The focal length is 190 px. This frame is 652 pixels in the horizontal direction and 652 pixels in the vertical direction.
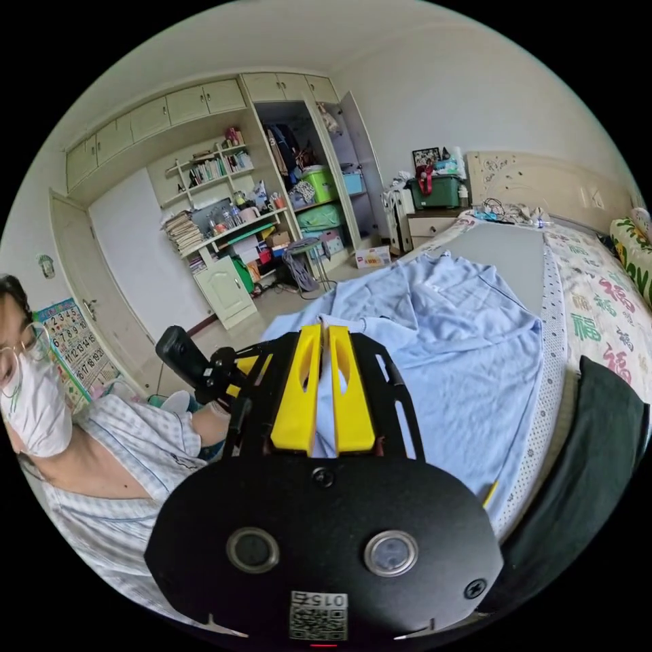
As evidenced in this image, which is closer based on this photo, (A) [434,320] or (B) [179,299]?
(A) [434,320]

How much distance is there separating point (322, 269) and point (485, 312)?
2.540 meters

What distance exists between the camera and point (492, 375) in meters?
0.299

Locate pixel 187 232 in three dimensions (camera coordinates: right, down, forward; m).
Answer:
(-1.749, -1.239, 1.919)

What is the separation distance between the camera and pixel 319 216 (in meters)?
2.817

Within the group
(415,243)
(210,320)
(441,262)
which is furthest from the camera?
(210,320)

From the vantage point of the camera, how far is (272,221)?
2622 millimetres

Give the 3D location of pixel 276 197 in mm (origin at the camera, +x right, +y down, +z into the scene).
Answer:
(-709, -1953, 2411)

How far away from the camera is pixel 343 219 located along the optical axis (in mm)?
2991

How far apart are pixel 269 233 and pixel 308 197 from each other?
86.3cm

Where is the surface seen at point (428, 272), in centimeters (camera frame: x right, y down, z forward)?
(46.0, -25.1, 75.2)

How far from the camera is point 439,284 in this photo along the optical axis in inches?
25.29

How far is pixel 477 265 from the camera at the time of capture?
655 mm

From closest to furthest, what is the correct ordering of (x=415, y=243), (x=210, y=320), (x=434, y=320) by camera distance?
(x=434, y=320) < (x=415, y=243) < (x=210, y=320)

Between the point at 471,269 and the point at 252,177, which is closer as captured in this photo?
the point at 471,269

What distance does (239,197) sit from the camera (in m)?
2.442

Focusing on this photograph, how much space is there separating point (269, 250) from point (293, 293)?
2.768 ft

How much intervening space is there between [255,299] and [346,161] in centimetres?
303.7

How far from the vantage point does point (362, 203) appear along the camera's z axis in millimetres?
3208

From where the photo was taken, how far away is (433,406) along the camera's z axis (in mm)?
306

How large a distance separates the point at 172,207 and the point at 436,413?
12.401 feet

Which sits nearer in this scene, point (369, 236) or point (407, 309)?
point (407, 309)

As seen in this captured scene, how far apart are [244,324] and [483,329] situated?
8.893 feet
